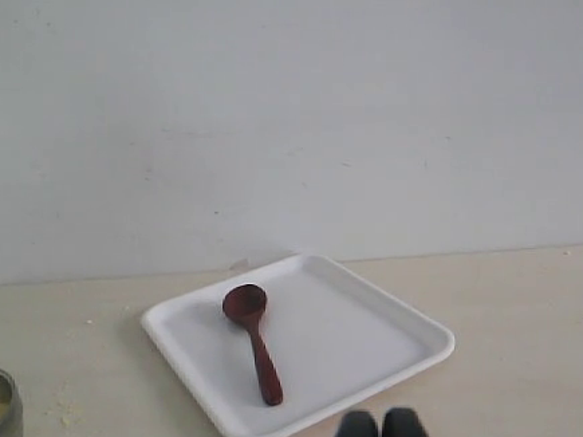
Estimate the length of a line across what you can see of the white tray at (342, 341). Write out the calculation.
Physical size ~ 19.5 cm
Edges: (187, 387), (386, 293)
Size in pixels = sqrt((386 - 187)**2 + (387 - 293)**2) = 220 px
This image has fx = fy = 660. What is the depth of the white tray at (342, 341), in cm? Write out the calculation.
Distance from the camera = focal length * physical size / size in pixels = 660 * 19.5 / 220 = 58.5 cm
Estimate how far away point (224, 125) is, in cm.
63.9
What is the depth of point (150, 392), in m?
0.517
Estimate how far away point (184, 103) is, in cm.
63.0
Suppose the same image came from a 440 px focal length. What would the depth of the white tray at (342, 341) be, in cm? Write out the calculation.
Distance from the camera = focal length * physical size / size in pixels = 440 * 19.5 / 220 = 39.0 cm
